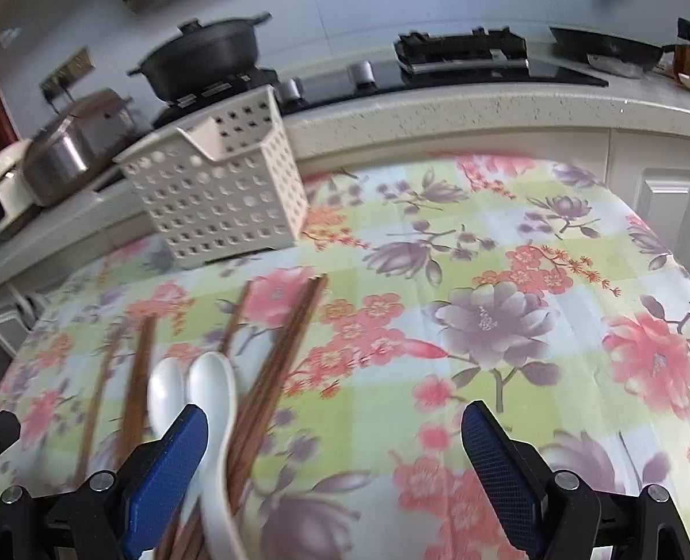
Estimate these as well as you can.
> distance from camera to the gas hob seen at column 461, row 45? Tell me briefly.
45.7 cm.
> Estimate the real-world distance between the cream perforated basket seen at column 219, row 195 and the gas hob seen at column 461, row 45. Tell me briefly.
45.1 cm
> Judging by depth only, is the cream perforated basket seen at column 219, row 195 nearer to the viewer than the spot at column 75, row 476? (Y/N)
N.
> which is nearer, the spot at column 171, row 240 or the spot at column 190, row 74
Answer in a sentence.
The closer one is the spot at column 171, row 240.
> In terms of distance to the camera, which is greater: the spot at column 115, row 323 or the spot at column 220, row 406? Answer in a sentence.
The spot at column 115, row 323 is the farther one.
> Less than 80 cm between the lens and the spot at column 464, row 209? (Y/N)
Y.
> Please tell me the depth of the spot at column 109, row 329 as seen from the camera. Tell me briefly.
Close to 32.4 cm.
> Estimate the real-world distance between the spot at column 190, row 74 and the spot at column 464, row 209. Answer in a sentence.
I get 50.8 cm.
